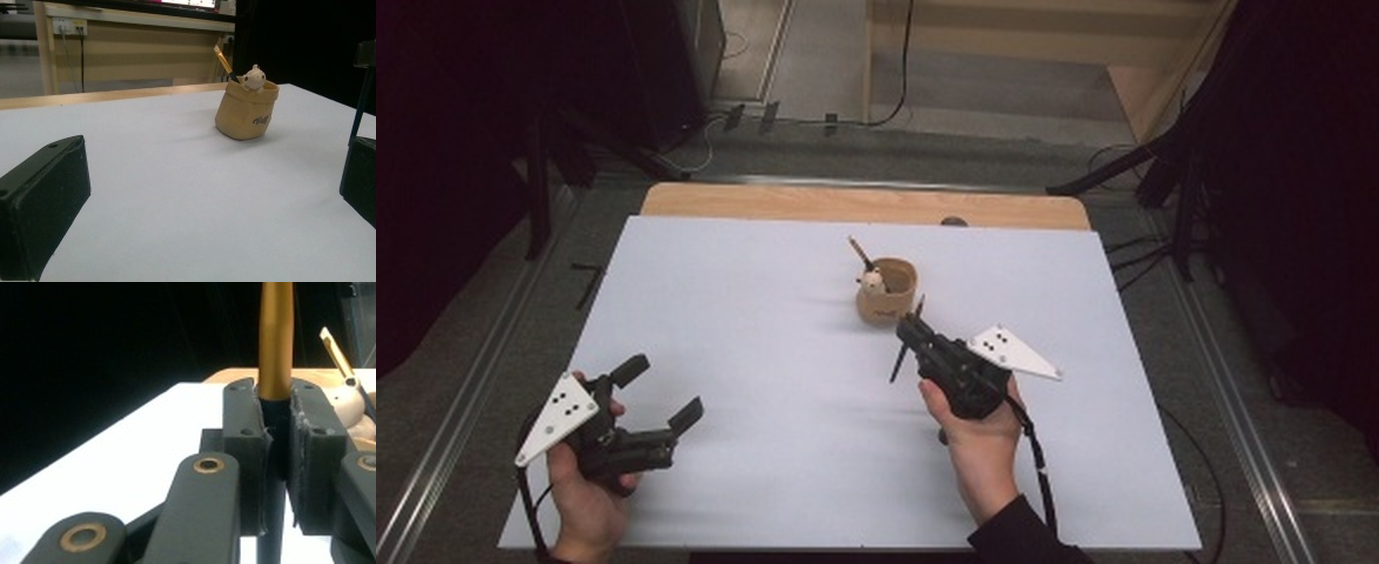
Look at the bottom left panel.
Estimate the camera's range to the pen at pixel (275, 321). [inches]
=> 3.7 in
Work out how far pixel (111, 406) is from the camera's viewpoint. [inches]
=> 50.1 in
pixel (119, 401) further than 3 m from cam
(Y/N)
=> N
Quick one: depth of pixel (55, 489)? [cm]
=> 44.2 cm
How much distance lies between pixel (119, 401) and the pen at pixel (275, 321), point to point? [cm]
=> 122.7 cm
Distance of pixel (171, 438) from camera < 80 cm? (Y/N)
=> Y
